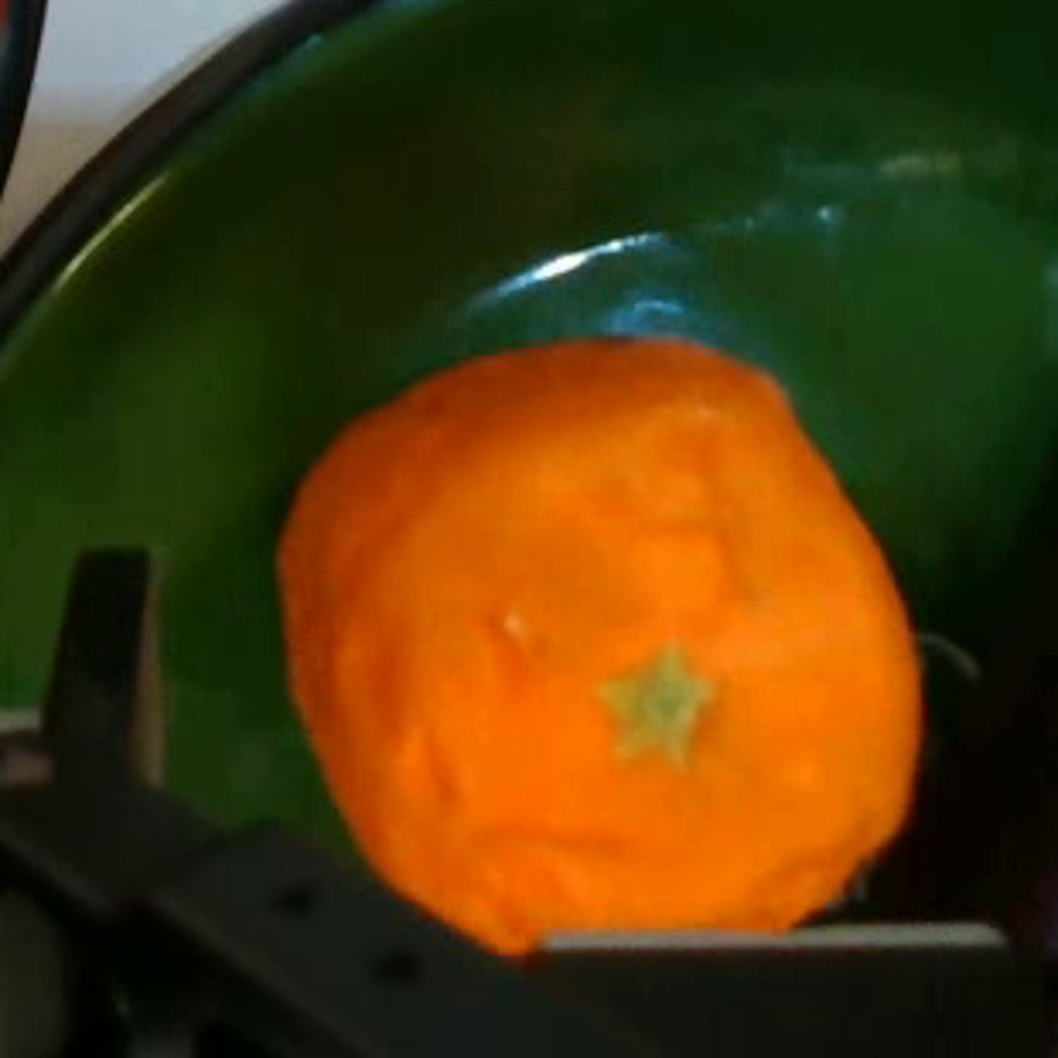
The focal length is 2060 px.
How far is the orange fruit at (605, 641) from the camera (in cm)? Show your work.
True span ≈ 5.8 cm
Opposite edges: (292, 673), (903, 612)
Apparent span = √((903 - 292)² + (673 - 612)²) = 614 px
Depth = focal length · true span / apparent span = 2060 · 5.8 / 614 = 19.5 cm
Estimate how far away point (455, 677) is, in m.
0.19
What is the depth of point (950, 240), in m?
0.23
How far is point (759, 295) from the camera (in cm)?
23.4
